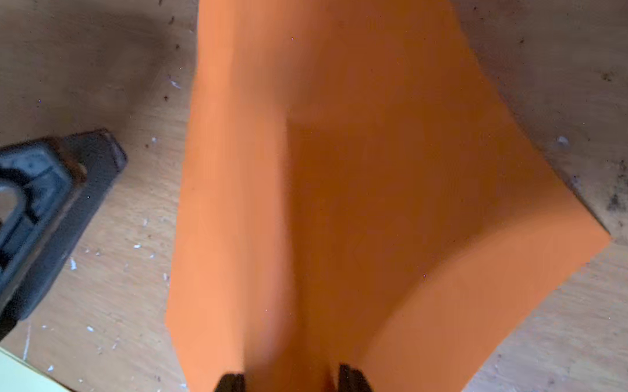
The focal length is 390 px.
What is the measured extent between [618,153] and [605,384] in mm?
76

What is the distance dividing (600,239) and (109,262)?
0.233 meters

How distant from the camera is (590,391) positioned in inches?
6.03

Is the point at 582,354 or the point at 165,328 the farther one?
the point at 165,328

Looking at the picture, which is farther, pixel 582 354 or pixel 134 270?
pixel 134 270

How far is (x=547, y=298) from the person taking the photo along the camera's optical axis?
0.505 feet

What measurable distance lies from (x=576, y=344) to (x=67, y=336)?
269 millimetres

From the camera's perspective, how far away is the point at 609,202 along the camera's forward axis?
145 mm

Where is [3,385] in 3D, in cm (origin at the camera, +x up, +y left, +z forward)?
(-12.6, 22.2, 26.7)

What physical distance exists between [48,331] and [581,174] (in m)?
0.301

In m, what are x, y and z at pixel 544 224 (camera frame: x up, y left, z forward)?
(-0.009, -0.081, 0.148)

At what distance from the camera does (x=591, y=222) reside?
147mm

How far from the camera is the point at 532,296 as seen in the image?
0.153 meters

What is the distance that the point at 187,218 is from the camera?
19.3cm

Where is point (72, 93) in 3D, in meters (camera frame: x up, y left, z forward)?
(0.058, 0.146, 0.220)

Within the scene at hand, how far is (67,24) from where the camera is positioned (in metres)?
0.217

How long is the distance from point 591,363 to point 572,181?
6.1 cm

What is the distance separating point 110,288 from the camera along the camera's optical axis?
224 mm

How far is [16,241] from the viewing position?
98mm

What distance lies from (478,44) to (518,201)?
5.7 centimetres

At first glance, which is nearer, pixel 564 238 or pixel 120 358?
pixel 564 238
